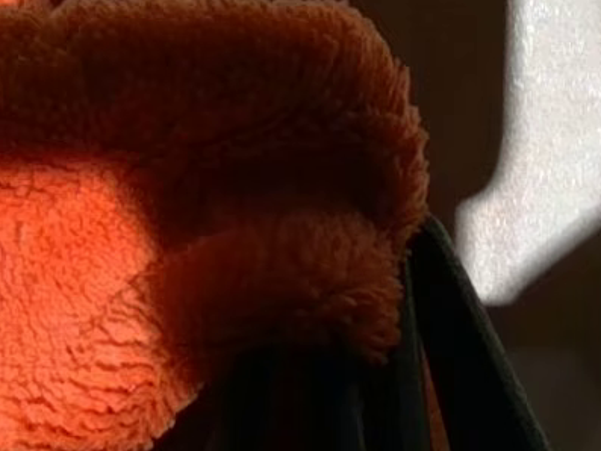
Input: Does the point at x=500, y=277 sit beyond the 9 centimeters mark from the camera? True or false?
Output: True.
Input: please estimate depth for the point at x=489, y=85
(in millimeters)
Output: 161
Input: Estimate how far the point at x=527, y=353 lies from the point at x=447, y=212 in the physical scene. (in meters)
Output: 0.028
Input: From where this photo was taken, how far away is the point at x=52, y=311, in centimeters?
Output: 10.5
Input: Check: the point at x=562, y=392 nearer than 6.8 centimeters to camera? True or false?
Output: False.
